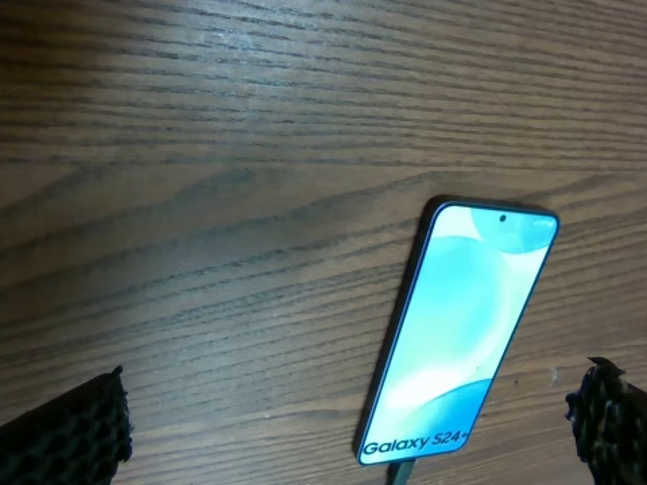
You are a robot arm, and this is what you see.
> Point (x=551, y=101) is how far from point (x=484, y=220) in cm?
6.0 cm
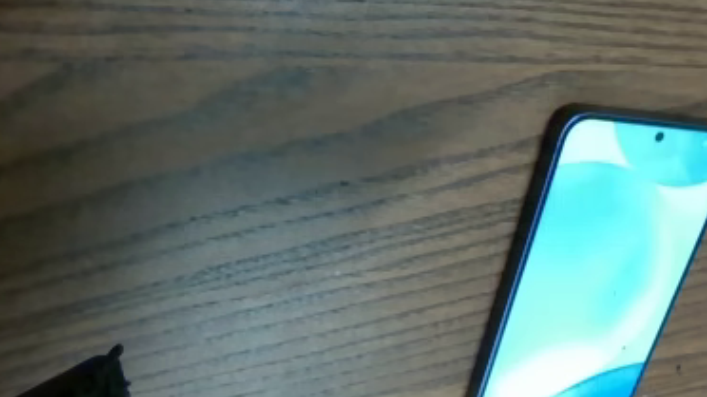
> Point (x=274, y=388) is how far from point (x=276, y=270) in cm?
4.5 cm
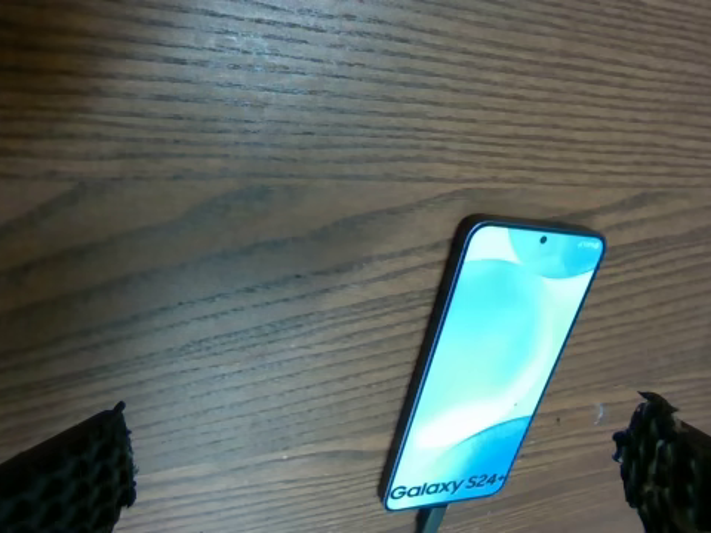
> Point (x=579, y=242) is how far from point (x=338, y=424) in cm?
13.3 cm
